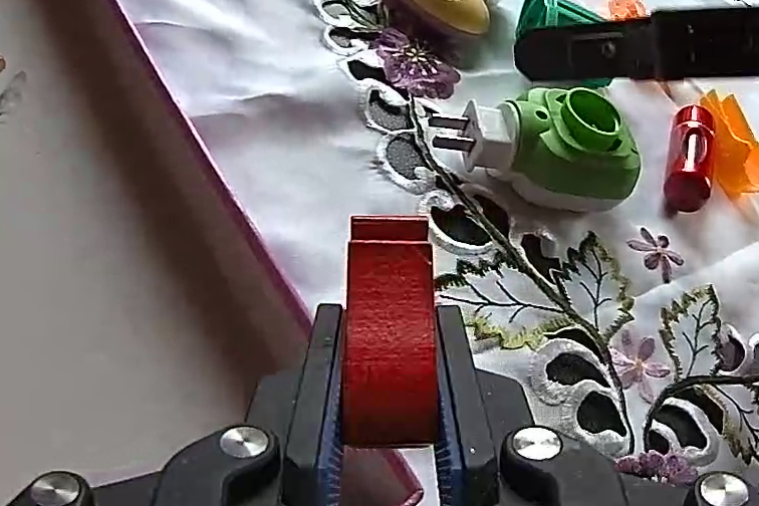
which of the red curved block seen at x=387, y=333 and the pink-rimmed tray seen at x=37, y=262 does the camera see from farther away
the pink-rimmed tray
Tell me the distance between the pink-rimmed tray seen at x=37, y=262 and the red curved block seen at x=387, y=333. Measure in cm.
about 12 cm
